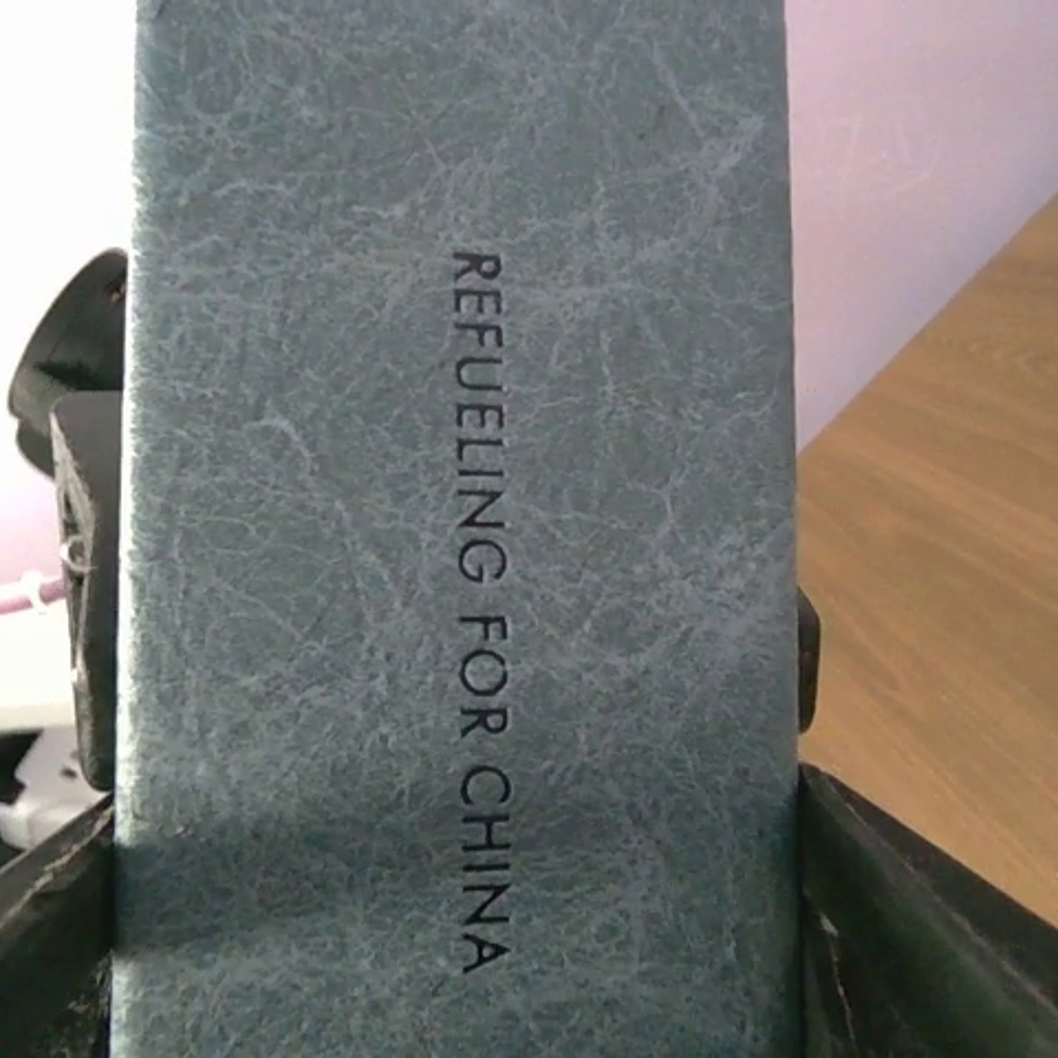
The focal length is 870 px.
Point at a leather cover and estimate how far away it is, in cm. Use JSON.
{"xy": [455, 770], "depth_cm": 7.7}
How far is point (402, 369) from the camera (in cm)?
8.1
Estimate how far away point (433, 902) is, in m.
0.076
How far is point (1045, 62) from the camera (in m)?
0.634
